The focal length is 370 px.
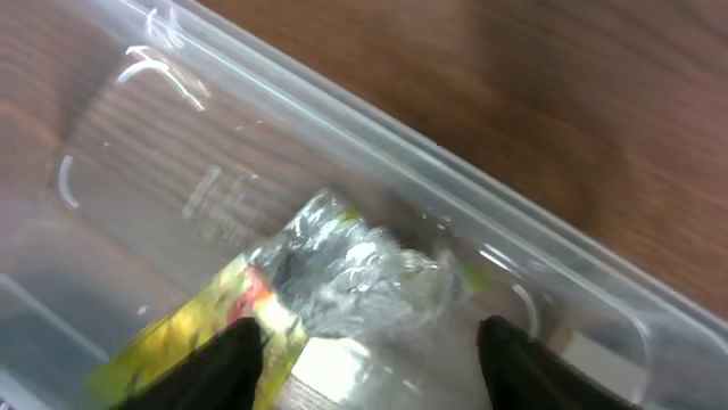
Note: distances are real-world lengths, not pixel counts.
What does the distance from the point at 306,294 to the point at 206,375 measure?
0.425 feet

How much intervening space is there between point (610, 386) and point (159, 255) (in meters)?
0.255

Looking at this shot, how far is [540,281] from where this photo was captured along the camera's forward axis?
0.196m

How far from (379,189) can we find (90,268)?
0.583 ft

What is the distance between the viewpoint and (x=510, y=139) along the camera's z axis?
0.206 meters

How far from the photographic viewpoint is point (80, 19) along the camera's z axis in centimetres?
23.2

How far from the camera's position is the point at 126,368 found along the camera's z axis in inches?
8.16

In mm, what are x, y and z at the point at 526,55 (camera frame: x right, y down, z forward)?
(91, -86, 209)

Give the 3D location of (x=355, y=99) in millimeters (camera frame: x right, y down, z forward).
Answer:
(-7, -61, 214)

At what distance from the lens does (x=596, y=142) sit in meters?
0.202

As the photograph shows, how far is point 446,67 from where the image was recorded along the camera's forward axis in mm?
212

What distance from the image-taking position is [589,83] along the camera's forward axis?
0.205 m

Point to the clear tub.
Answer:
(455, 171)

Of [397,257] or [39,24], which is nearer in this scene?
[397,257]

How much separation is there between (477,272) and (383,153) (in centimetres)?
8.3

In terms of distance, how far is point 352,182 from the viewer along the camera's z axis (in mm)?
210

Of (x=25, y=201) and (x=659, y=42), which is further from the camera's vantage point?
(x=25, y=201)

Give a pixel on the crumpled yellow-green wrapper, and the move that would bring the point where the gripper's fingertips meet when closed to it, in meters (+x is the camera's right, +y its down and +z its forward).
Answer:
[302, 286], offset (-0.033, 0.009, 0.101)
